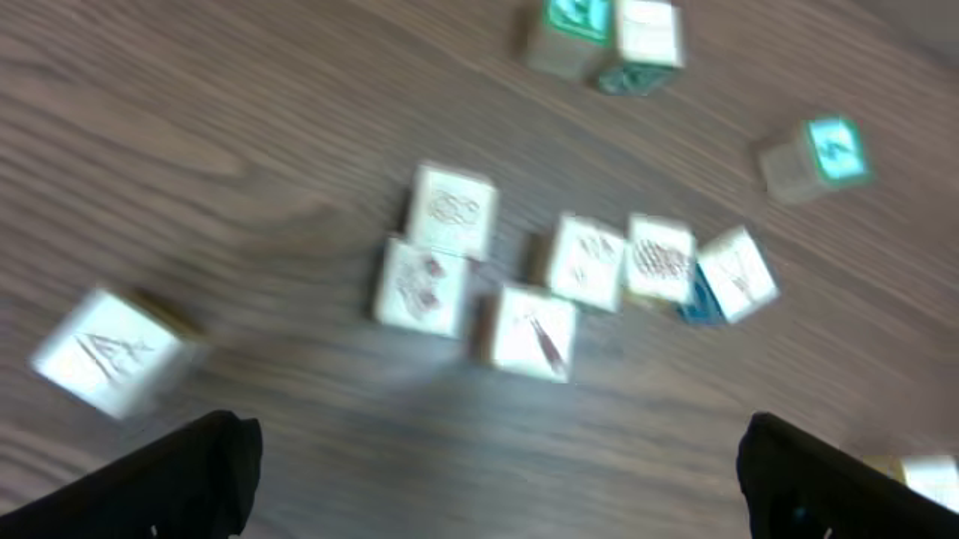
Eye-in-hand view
Operator: Looking at the picture, what's the actual width of the cream cube near <417, 306>? Tell me briefly.
Robot: 0.031 m or so.
Operator: is the X-marked cube near <580, 268> thinner than 0.01 m across
Answer yes or no.
Robot: no
Operator: Measure the straight-line distance from the cream cube near <417, 306> to the X-marked cube near <580, 268>. Tell me briefly.
Robot: It's about 0.067 m.
